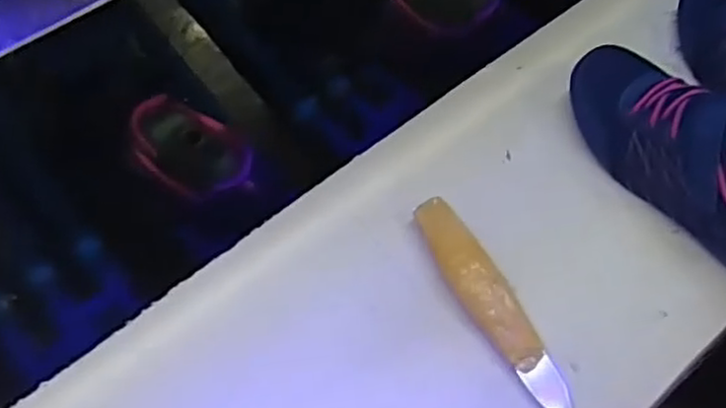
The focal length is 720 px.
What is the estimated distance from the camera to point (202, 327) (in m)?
0.482

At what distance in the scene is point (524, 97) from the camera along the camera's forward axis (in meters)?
0.554

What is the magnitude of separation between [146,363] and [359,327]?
0.429 feet

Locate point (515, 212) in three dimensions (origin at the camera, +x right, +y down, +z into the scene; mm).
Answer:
(108, 6, 504)

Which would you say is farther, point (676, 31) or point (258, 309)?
point (676, 31)

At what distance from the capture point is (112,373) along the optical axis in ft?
1.565

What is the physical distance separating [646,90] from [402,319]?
0.768 ft

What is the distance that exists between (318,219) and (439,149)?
10.5 cm

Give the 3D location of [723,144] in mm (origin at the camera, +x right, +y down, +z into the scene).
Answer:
(223, -36, 422)

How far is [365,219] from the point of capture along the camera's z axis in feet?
1.699

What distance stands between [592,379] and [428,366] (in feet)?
0.338

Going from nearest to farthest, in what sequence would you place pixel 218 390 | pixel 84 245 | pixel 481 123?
pixel 218 390 < pixel 481 123 < pixel 84 245

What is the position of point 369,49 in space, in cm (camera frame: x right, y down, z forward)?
(0.6, -13.7, 64.1)

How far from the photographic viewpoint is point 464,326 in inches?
18.12

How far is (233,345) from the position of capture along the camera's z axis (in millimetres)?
476

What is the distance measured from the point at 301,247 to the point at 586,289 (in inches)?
7.64

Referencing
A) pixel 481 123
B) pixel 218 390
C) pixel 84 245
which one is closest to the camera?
pixel 218 390

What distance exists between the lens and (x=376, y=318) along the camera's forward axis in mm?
474

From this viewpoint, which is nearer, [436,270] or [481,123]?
[436,270]

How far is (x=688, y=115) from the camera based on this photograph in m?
0.447

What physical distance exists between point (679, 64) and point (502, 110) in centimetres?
15.5

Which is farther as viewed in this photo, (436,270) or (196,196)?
(196,196)

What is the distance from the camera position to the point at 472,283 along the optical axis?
461 mm
